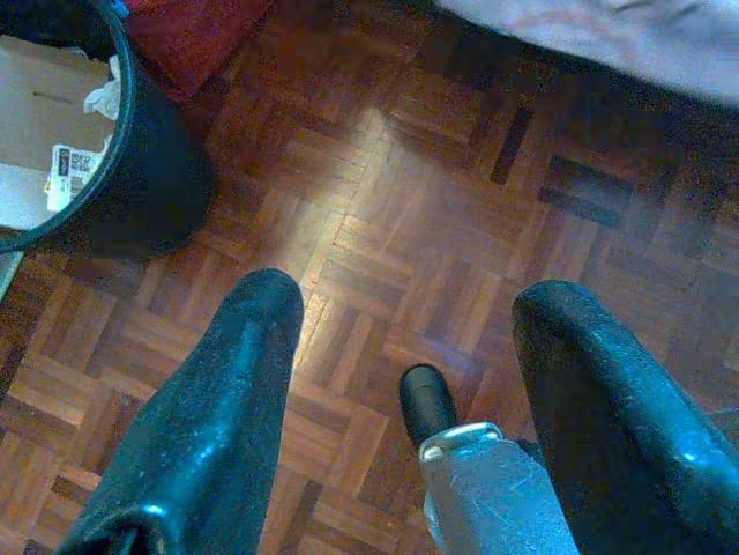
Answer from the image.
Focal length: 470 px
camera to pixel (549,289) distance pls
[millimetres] 96 millimetres
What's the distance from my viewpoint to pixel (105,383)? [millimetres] 711 millimetres
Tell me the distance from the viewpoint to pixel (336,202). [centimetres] 71.1 centimetres
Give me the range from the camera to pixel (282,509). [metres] 0.673 metres
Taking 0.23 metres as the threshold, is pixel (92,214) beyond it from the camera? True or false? True
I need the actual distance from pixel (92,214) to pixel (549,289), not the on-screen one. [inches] 18.7 inches
